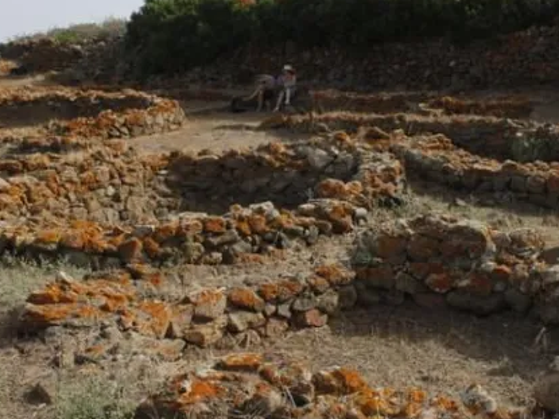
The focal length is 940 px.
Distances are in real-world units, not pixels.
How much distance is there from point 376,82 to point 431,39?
1.67 metres

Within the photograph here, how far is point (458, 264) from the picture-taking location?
289 inches

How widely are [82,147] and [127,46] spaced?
15.6 meters

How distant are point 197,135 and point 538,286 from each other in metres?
10.3

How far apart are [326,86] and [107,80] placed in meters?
7.72

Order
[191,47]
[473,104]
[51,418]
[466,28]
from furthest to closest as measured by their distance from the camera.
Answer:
1. [191,47]
2. [466,28]
3. [473,104]
4. [51,418]

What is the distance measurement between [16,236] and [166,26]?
19378 millimetres

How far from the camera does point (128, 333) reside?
609 cm

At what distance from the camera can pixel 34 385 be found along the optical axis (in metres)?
5.22

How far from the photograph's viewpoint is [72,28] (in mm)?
33350

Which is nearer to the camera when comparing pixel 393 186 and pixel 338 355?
pixel 338 355

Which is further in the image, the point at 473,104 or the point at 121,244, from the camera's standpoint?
the point at 473,104

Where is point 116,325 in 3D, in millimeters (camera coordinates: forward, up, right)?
(6122, -747, -1047)

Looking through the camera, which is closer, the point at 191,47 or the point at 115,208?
the point at 115,208

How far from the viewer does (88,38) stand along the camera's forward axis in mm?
31145

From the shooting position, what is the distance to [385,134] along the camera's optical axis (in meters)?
13.0

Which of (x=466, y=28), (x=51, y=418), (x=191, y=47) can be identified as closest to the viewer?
(x=51, y=418)

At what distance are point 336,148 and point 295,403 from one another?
682 centimetres

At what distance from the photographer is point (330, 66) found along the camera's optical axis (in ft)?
76.6

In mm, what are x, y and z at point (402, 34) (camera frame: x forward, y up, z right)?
(22571, 4246, 2970)

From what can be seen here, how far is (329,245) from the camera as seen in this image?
8355 millimetres

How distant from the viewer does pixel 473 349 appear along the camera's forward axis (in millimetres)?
6601

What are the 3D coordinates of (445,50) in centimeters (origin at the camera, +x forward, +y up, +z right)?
(2172, 372, 387)
